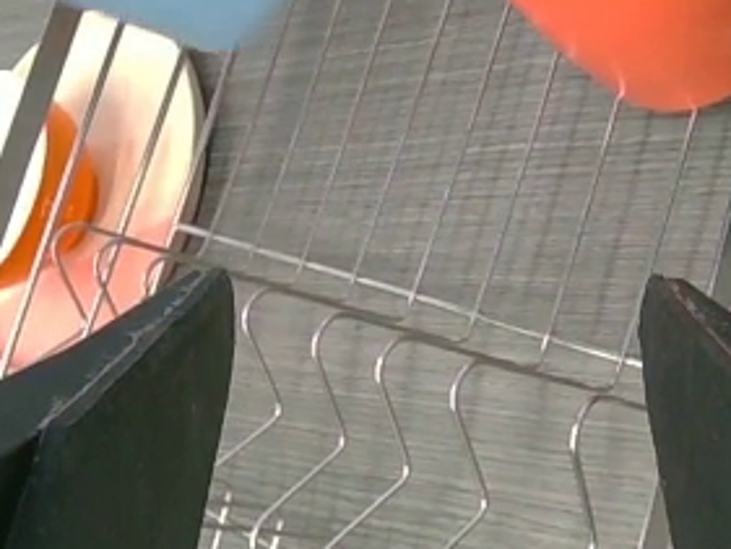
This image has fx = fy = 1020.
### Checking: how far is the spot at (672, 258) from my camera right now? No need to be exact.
Its depth is about 0.35 meters.

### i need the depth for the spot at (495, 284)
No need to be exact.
Estimated at 0.39 meters.

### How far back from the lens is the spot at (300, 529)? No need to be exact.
It's roughly 0.43 meters from the lens.

